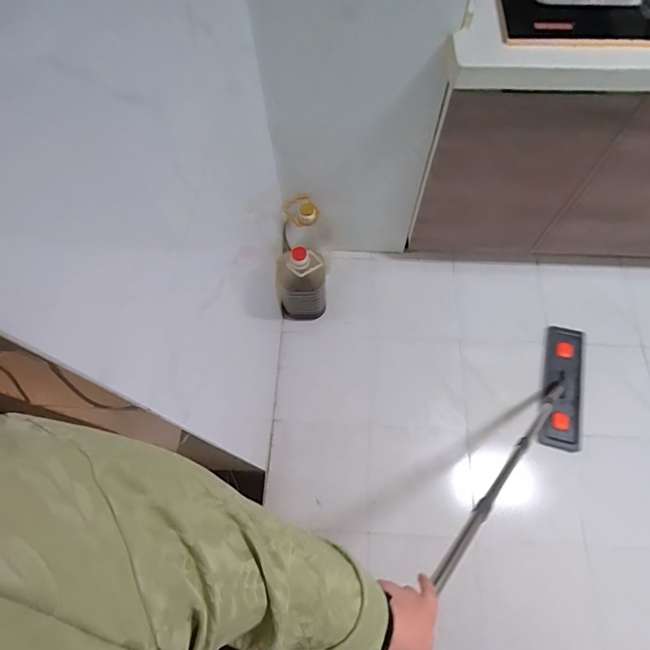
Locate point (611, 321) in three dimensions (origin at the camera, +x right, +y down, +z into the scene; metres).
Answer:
(0.995, -0.014, 1.466)

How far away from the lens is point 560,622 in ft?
3.598

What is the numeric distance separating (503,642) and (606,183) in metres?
1.248

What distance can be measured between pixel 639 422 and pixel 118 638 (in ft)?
5.268

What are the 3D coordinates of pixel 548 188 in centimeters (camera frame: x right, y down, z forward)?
(63.5, -38.7, 119.8)

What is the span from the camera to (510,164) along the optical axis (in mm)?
1145

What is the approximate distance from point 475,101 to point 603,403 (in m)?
1.019

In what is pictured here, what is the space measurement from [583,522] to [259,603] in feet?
4.146

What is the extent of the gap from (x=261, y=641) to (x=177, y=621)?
0.161m

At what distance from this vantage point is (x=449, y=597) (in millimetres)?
1160

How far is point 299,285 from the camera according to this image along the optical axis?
1283mm

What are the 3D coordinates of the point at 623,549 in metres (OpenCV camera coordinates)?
(0.824, 0.619, 1.164)

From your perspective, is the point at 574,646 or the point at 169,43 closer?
the point at 169,43

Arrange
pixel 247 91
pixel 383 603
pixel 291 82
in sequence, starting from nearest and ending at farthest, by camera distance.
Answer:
pixel 383 603 < pixel 247 91 < pixel 291 82

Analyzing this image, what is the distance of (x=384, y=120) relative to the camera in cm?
112.9

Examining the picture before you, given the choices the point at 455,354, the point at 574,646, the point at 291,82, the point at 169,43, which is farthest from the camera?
the point at 455,354

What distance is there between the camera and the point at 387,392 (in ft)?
4.863

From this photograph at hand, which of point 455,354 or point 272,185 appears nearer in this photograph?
point 272,185

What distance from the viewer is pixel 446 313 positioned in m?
1.589

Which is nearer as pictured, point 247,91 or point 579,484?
point 247,91

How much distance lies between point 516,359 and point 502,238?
417 millimetres

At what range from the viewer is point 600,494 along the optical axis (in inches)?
48.40

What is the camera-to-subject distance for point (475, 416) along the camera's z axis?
1404 mm
